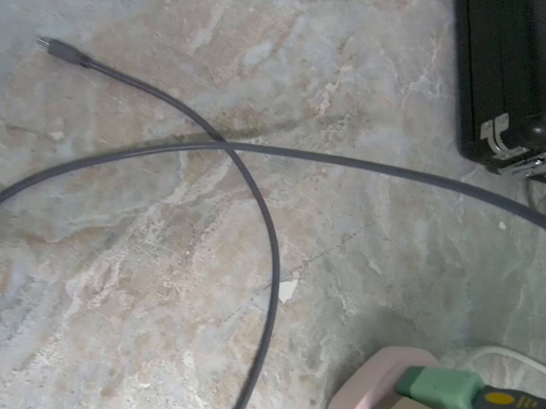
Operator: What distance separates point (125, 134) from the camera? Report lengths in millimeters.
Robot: About 240 mm.
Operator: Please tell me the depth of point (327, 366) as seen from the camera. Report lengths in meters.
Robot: About 0.263 m from the camera.
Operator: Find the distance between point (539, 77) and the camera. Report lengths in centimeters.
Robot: The depth is 34.6 cm.
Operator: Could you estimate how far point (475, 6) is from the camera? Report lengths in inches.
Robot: Approximately 16.0 in.
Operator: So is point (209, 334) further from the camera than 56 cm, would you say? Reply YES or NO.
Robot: NO.
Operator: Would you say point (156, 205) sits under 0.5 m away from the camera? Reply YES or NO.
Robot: YES.
